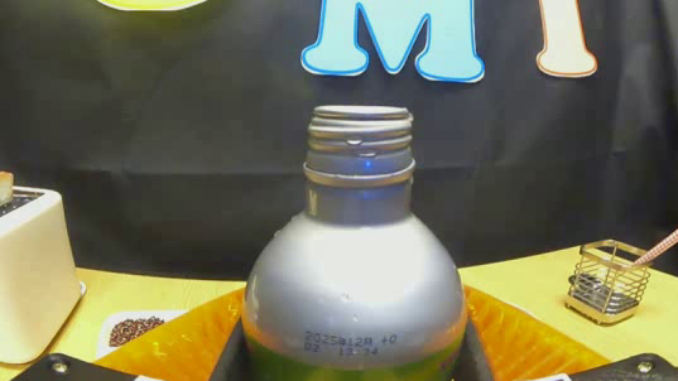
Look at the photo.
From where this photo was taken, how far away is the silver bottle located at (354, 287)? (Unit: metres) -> Looks like 0.096 metres.
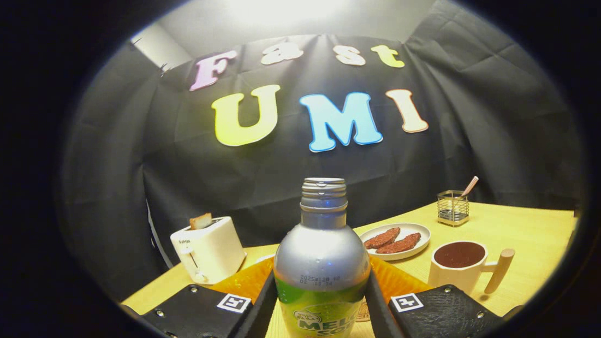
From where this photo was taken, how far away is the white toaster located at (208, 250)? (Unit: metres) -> Looks like 0.309 metres.
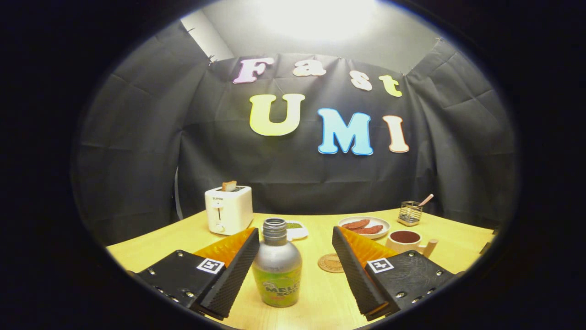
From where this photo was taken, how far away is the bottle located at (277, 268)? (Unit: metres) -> Looks like 0.121 metres.
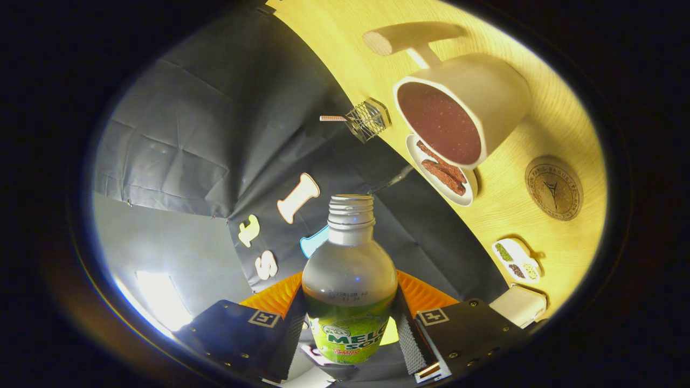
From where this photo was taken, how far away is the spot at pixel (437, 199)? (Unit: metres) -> Looks like 0.540 metres.
